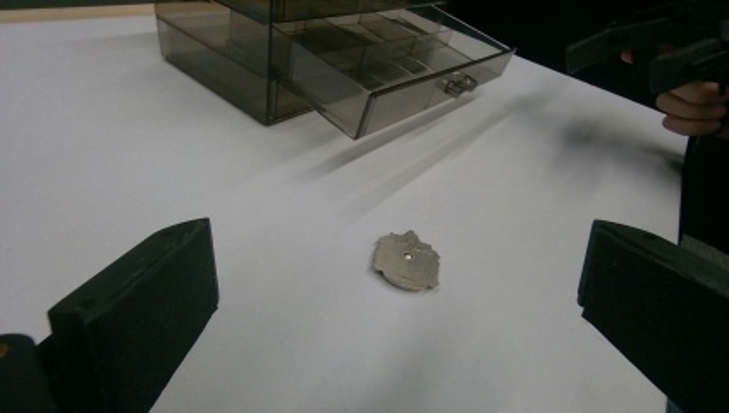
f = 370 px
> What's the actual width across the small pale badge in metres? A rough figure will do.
0.03 m
